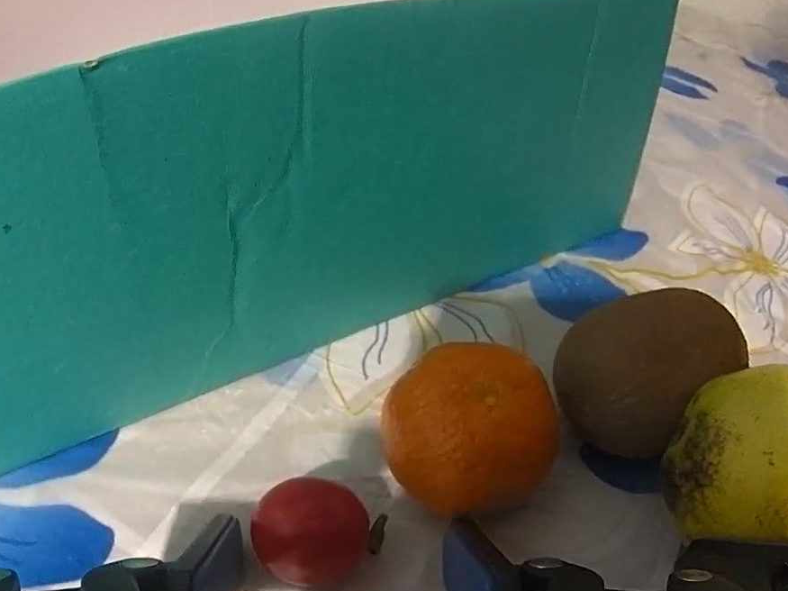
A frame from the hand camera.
what depth is the teal cardboard box at (203, 209) at
Options: 6.0 inches | 9.6 inches
=> 6.0 inches
2 inches wide hole, the small red fruit at (311, 531) pass or not
Options: Yes | No
=> Yes
Farther one, the yellow-green pear at (779, 452) or the brown kiwi at (648, 367)?
Options: the yellow-green pear | the brown kiwi
=> the brown kiwi
i need the depth for the orange mandarin at (470, 427)
Options: 2.2 inches | 3.6 inches | 6.0 inches
=> 6.0 inches
